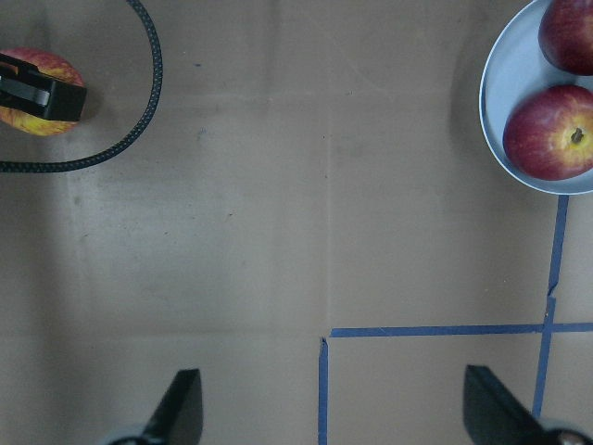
Where would the apple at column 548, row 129 land, top or bottom, once the image is given a quarter-turn counterclockwise?
Top.

If the camera panned right, would the plate at column 517, row 69's distance from the centre of the view grow?
No.

If the gripper pushed the apple sideways away from itself, which way would the apple slide, left or right, from the camera's view?
Right.

